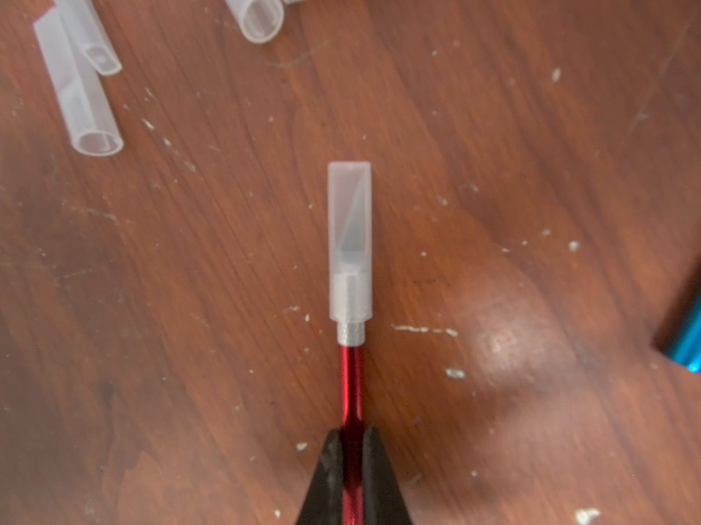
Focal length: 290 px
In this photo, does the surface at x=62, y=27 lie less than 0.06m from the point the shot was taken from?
no
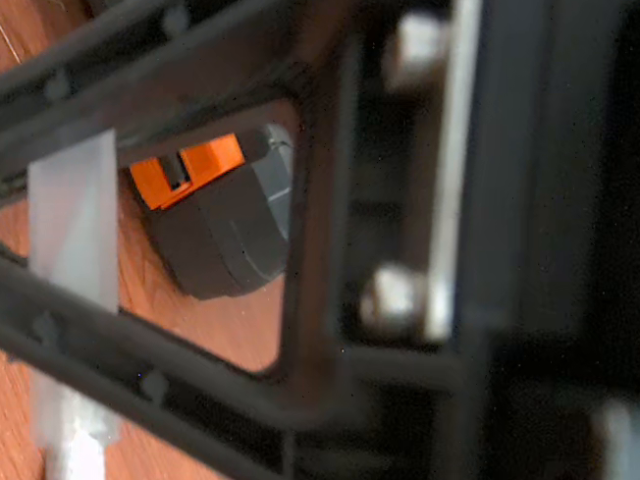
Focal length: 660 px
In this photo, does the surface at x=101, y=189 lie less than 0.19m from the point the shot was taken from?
yes
